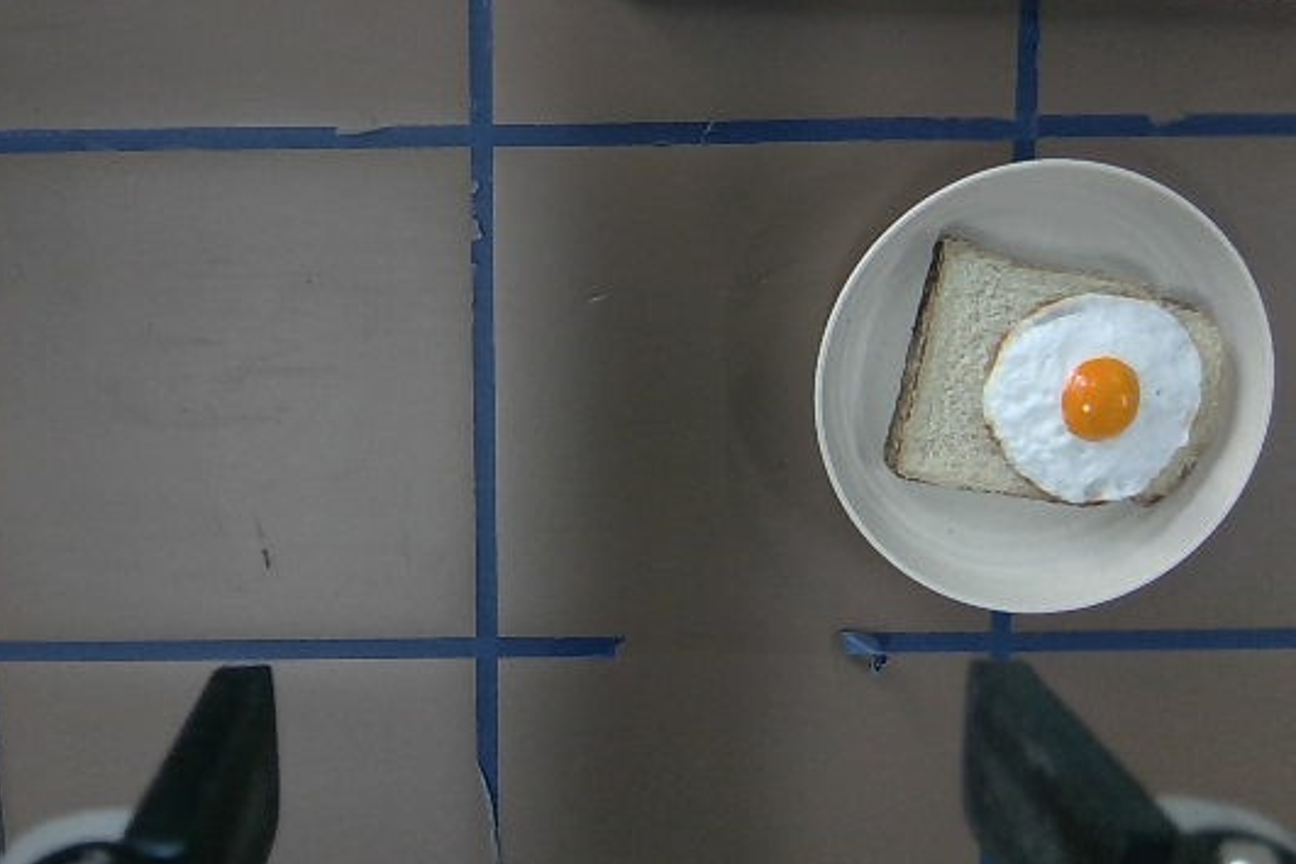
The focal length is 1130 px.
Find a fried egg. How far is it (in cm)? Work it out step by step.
Position in the image: (1092, 391)
Endpoints: (1025, 475), (1161, 308)
Apparent span = √((1161 − 1025)² + (475 − 308)²) = 215 px
Real span ≈ 9.3 cm
Depth = focal length × real span / apparent span = 1130 × 9.3 / 215 = 48.9 cm
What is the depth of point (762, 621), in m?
0.531
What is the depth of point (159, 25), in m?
0.500
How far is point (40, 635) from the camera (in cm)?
53.6
